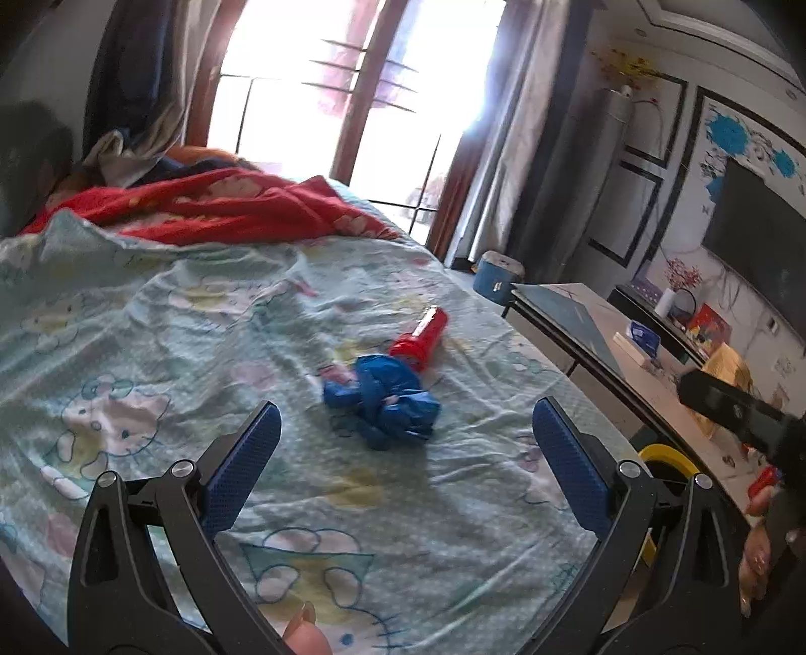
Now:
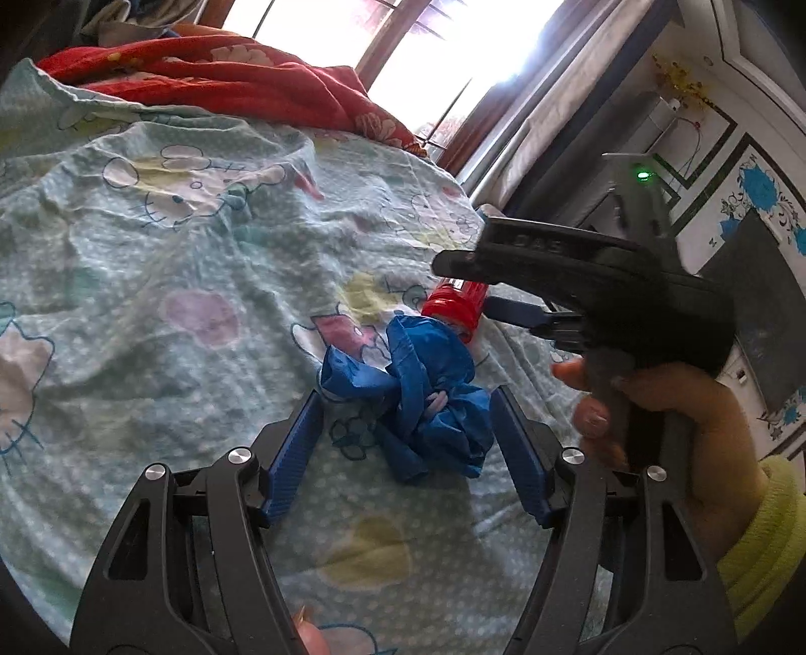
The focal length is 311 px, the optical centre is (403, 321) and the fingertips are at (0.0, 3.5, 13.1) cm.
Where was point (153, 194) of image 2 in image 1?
[207, 312]
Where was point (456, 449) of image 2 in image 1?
[400, 423]
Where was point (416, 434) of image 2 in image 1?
[376, 418]
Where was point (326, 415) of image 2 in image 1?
[326, 415]
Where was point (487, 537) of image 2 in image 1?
[442, 485]
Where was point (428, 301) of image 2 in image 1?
[392, 347]
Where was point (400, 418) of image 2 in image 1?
[365, 410]
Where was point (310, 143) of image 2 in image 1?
[302, 256]
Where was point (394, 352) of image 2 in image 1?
[358, 376]
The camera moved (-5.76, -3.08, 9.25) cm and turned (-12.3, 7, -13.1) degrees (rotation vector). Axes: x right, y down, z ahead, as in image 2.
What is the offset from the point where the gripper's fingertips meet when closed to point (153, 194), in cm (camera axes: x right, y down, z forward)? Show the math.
In image 1: (207, 312)
Lens distortion: too large to triangulate
Depth by eye ~ 12.7 cm
Right of the camera ~ -14.7 cm
Down from the camera ~ -7.5 cm
From the fingertips = (right, down, depth) - fingertips = (-14.7, -7.5, 12.7) - (0.0, 3.5, 13.1) = (-14.7, -11.0, -0.4) cm
Would closing now pinch that exact spot? no
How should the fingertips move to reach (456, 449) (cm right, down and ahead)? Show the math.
In image 1: (400, 423)
Lens distortion: small
With the camera's turn undone = (400, 423) rotated by (12.3, -7, 13.1) degrees = (348, 347)
Shift in x = 348 - 456 = -108 px
Pixels from centre = 348 - 403 = -55 px
Depth = (focal length * move right - pixels from centre * move ahead) / shift = (311 * (-5.76) - (-55) * 9.25) / (-108) = (-1791.36 - (-508.75)) / (-108) = -1282.61 / (-108) = 11.9 cm
Right of the camera ~ 2.2 cm
Down from the camera ~ 5.2 cm
From the fingertips = (right, down, depth) - fingertips = (2.2, 5.2, 11.9) - (0.0, 3.5, 13.1) = (2.2, 1.7, -1.2) cm
Would closing now pinch that exact spot? maybe
